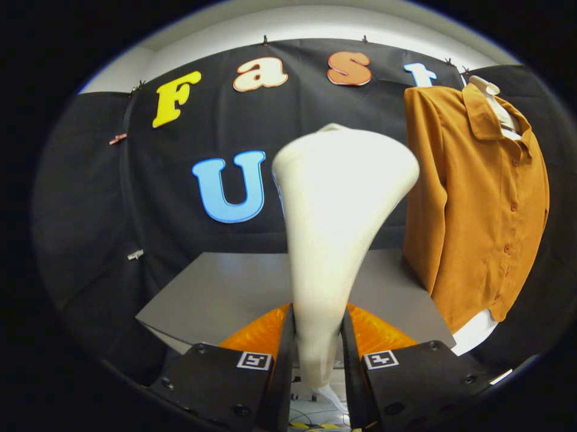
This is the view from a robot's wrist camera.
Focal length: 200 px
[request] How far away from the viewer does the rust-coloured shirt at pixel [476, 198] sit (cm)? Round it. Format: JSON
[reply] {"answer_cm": 21}
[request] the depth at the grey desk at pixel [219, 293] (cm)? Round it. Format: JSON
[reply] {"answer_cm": 35}
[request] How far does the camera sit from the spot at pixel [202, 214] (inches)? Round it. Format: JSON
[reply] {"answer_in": 34}
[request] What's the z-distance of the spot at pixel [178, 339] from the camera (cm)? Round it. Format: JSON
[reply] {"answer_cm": 21}
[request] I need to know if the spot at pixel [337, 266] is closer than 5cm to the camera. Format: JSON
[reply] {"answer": false}
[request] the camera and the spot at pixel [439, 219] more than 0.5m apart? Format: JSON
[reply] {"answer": false}
